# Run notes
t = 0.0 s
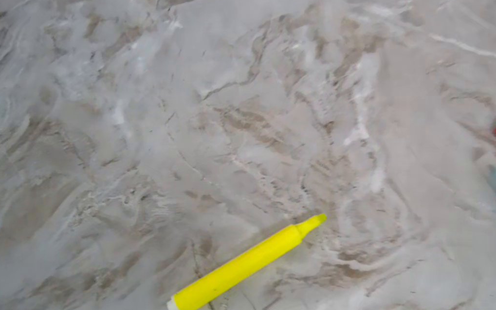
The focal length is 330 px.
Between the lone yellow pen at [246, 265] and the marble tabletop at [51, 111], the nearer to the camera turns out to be the lone yellow pen.
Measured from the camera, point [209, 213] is 25.5 centimeters away.
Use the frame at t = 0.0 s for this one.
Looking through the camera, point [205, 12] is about 35.5 centimeters away.
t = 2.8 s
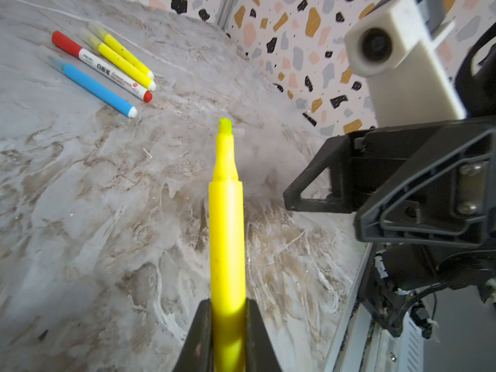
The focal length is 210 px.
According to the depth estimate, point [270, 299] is 23.8 centimeters from the camera.
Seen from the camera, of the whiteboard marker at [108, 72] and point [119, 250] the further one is the whiteboard marker at [108, 72].
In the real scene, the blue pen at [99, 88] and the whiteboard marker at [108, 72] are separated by 4.5 centimeters, point to point.
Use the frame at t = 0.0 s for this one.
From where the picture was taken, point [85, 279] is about 23.7 centimeters away.
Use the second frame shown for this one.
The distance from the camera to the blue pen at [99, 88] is 26.5 centimeters.
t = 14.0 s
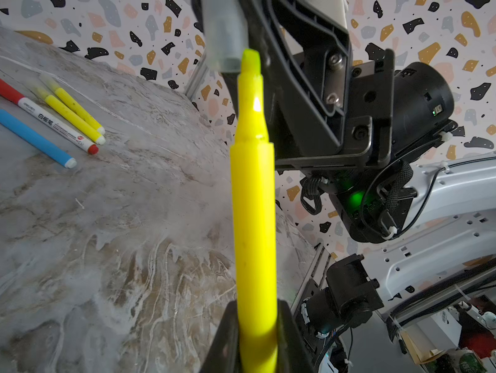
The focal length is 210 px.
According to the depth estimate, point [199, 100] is 86.0 centimeters from the camera.
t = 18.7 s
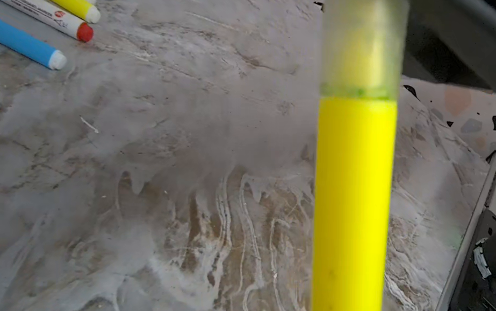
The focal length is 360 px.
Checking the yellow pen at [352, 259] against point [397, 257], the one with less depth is the yellow pen at [352, 259].
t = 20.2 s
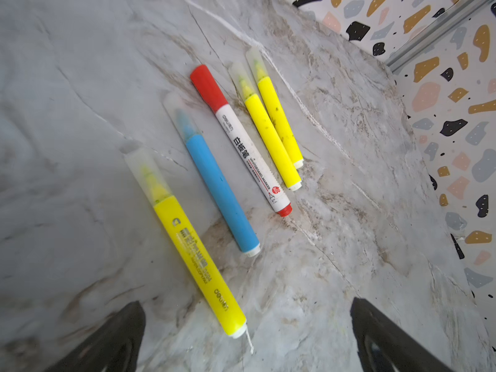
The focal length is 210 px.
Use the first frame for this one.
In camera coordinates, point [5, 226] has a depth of 25.8 centimeters.
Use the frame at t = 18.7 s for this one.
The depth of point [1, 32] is 34.3 centimeters.
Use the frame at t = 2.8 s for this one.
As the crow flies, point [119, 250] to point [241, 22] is 77.9 centimeters.
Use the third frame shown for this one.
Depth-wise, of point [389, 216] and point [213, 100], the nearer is point [389, 216].
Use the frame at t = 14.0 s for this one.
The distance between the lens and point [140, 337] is 22.4 centimeters.
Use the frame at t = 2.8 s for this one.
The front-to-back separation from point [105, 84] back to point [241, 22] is 42.6 centimeters.
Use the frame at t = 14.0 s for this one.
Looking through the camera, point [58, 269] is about 22.4 centimeters away.
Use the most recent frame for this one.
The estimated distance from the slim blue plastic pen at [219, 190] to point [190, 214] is 2.7 centimeters.
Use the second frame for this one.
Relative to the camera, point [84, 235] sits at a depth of 17.5 centimeters.
